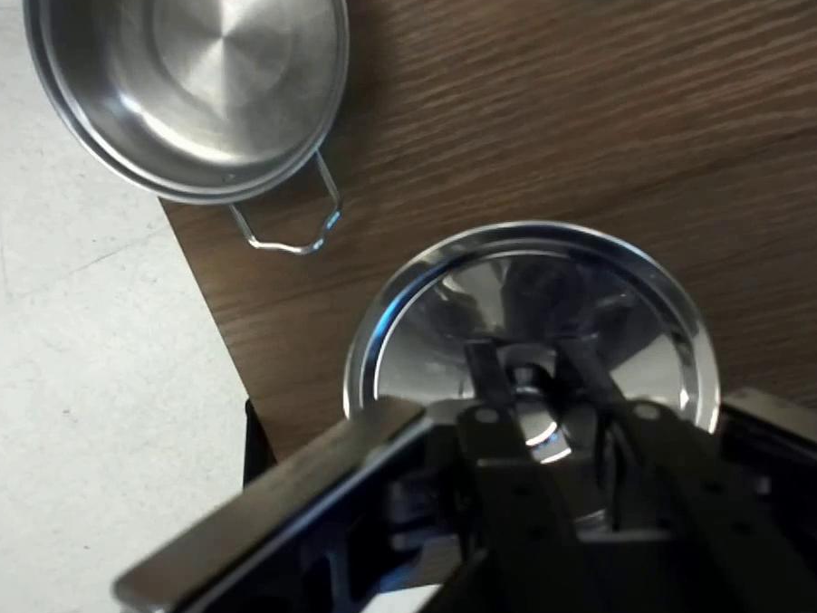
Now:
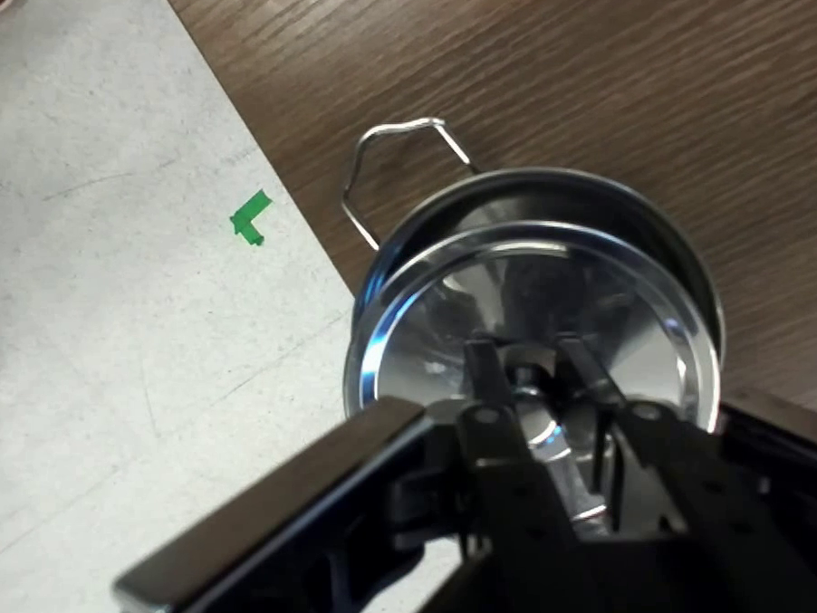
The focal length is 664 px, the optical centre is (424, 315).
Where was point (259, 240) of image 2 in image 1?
hidden
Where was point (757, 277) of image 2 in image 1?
[422, 34]
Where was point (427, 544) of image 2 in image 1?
moved
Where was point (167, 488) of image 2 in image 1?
[11, 352]
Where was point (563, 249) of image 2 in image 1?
moved
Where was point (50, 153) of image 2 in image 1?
out of view
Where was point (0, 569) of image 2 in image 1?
out of view
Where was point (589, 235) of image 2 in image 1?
moved
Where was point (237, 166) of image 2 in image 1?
hidden
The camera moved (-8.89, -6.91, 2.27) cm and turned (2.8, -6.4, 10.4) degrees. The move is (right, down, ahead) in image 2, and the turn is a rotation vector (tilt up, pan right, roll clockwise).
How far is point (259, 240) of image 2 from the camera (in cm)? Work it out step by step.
Same point in image 1: hidden, so can't triangulate
Depth by eye ≈ 95.4 cm
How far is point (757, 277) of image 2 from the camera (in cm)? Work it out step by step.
Same point in image 1: (422, 34)
Lens distortion: small
Corrected for the turn = (422, 34) rotated by (-2.8, 6.4, -10.4) degrees = (448, 69)
Shift in x = 448 − 757 = -309 px
Pixels from centre = 448 − 424 = 24 px
Depth = (focal length × move right − pixels from centre × move ahead) / shift = (664 × (-8.89) − 24 × 2.27) / (-309) = (-5902.96 − 54.48) / (-309) = -5957.44 / (-309) = 19.3 cm
